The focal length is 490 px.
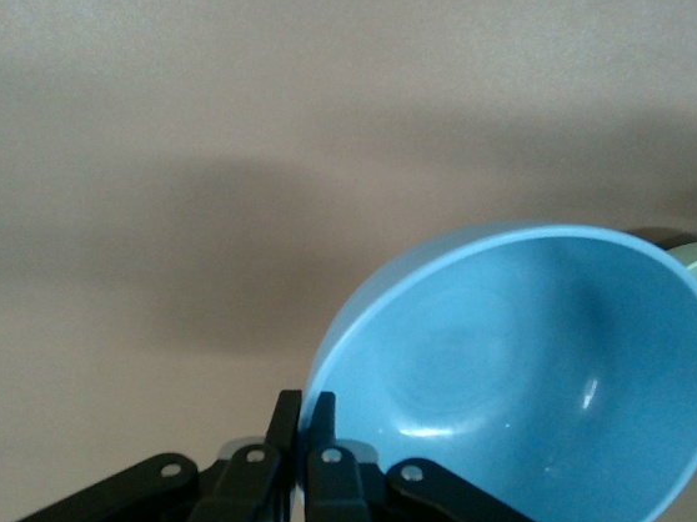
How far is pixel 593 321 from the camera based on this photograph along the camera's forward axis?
17.8 centimetres

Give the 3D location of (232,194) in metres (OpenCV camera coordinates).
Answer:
(-0.074, -0.043, 0.307)

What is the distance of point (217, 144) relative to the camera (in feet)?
0.965

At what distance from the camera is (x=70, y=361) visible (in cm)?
34.1

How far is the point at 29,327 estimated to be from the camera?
0.328m

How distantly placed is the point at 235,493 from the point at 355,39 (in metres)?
0.255

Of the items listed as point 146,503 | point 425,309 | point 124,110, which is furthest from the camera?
point 124,110

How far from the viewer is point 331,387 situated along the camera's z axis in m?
0.172

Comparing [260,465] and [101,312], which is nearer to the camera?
[260,465]

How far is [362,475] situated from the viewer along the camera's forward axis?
0.118m

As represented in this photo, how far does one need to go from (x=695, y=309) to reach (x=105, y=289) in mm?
321

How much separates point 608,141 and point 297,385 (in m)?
0.275

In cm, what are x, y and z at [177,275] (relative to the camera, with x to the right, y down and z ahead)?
(-11.5, 1.0, 32.4)

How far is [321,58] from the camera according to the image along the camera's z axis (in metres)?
0.282

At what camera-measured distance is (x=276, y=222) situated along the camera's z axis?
317mm

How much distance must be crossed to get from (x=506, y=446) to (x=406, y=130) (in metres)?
0.191

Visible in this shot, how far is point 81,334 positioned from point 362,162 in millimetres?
228

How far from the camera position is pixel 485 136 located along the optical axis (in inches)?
12.17

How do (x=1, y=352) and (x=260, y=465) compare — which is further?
(x=1, y=352)

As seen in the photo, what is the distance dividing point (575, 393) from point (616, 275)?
0.056 meters

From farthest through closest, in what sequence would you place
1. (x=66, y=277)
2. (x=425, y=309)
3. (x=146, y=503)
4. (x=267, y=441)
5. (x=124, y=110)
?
(x=66, y=277) > (x=124, y=110) > (x=425, y=309) > (x=267, y=441) > (x=146, y=503)

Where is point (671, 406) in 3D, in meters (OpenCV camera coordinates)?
(0.108, 0.049, 0.165)

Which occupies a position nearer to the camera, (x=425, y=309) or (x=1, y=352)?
(x=425, y=309)
